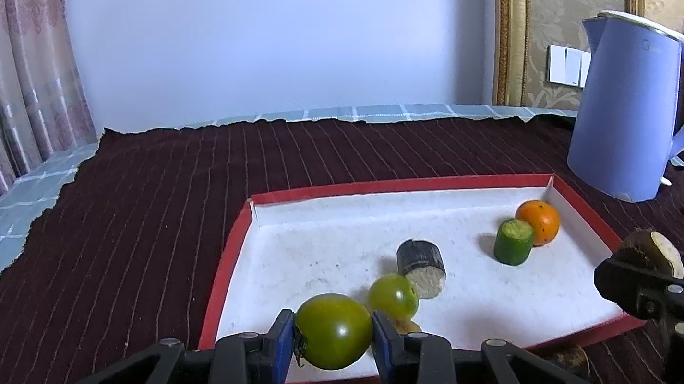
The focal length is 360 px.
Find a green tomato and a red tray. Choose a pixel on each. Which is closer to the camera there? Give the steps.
Green tomato: pixel (334, 331), depth ≈ 13.1 cm
Red tray: pixel (220, 277), depth ≈ 24.3 cm
Comparison: 13.1 < 24.3
Closer: green tomato
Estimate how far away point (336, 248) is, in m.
0.307
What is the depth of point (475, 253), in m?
0.287
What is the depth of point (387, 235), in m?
0.317
